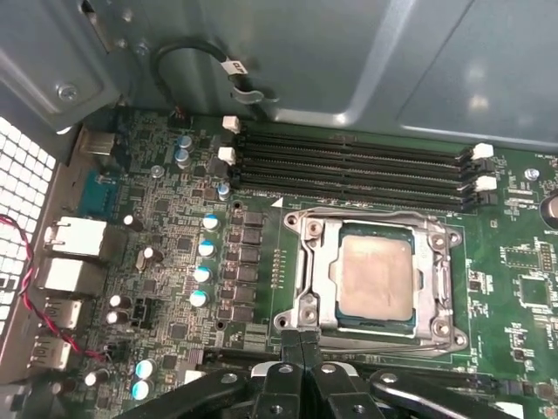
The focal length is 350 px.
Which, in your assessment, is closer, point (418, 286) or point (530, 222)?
point (418, 286)

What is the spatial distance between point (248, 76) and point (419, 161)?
0.114 meters

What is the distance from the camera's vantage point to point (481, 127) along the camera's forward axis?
0.204 m

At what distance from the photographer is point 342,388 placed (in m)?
0.098

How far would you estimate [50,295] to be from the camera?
0.163 metres

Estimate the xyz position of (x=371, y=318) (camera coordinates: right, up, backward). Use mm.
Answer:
(48, -53, -176)

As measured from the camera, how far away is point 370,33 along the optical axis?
0.500 ft

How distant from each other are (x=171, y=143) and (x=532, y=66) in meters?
0.190

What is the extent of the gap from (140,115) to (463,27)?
178 mm

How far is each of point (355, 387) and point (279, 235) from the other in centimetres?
10.6

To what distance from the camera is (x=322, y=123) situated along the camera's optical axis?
0.218 meters

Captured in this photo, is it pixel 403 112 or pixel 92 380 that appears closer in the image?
pixel 92 380

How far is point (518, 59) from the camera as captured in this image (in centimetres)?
15.3

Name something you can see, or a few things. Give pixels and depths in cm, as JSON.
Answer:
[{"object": "cpu cover", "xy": [440, 281], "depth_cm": 18.5}]

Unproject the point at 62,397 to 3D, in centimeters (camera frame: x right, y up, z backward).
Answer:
(-10.5, -9.0, -16.7)

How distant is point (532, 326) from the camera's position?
0.186 metres

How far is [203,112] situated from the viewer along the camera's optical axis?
0.711ft

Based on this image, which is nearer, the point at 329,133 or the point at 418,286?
the point at 418,286
